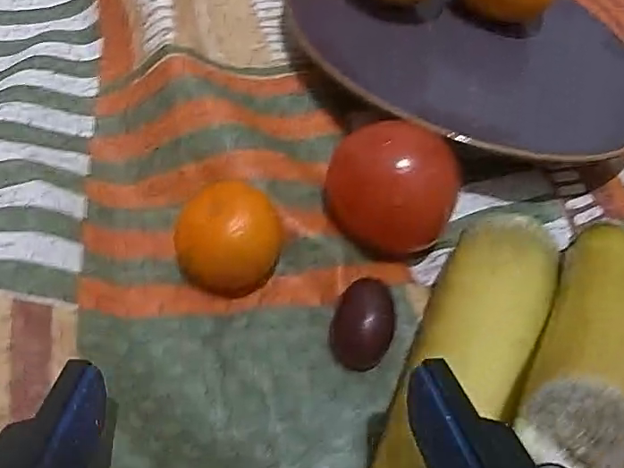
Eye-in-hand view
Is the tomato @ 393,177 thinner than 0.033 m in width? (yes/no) no
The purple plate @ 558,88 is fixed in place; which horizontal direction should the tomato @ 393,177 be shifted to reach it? right
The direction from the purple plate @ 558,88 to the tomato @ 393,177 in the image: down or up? down
